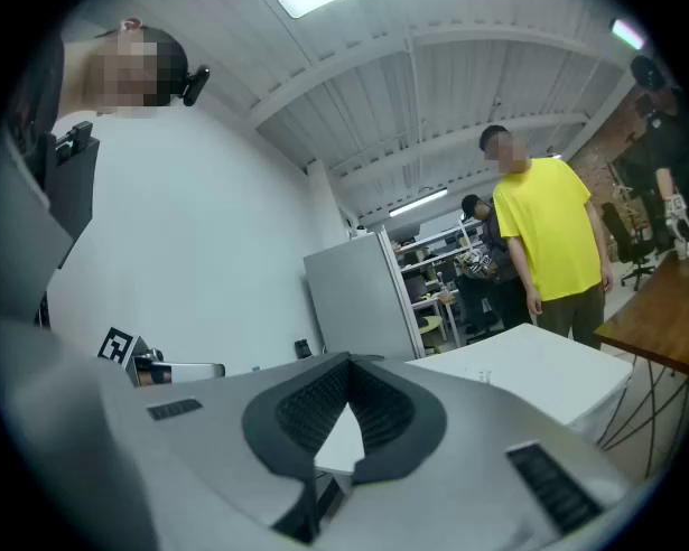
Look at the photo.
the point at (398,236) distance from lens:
4.423 m
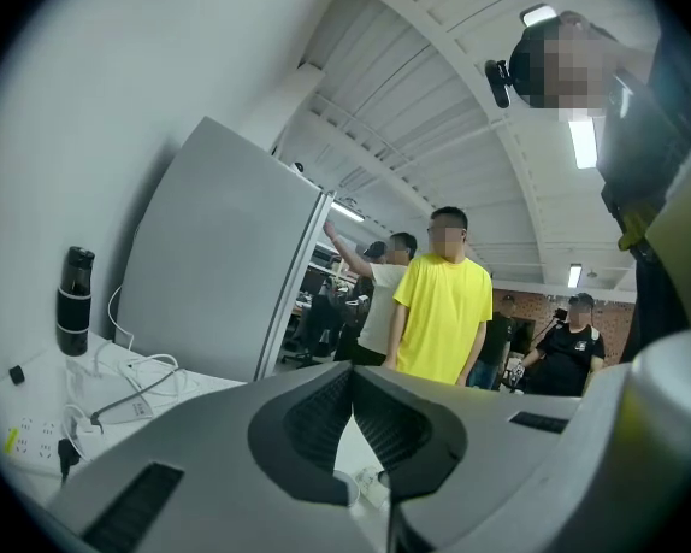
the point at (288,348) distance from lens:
2.707 m
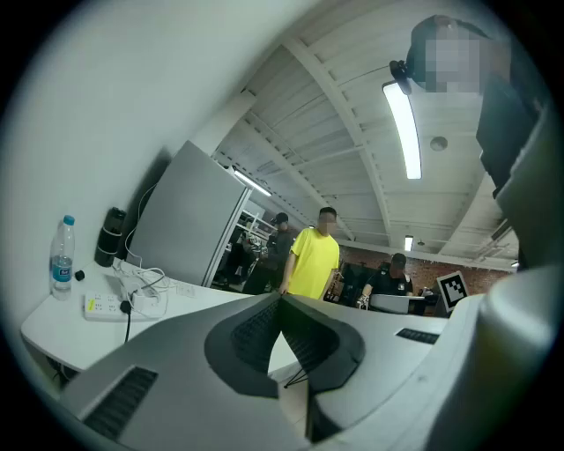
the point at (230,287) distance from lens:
2.358 m
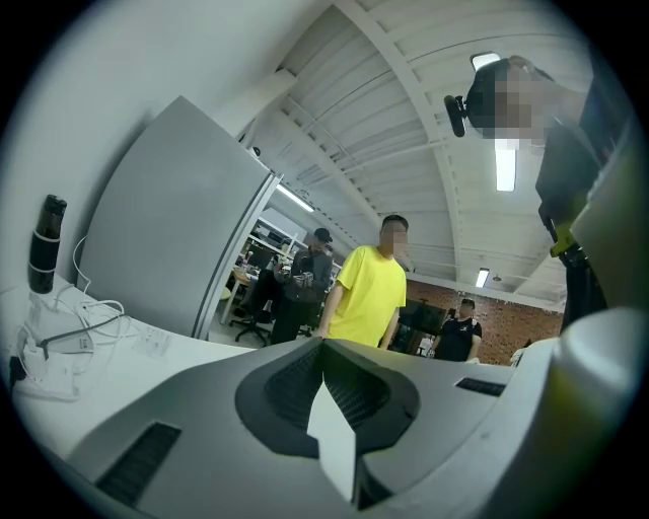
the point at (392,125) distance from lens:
1.245 m
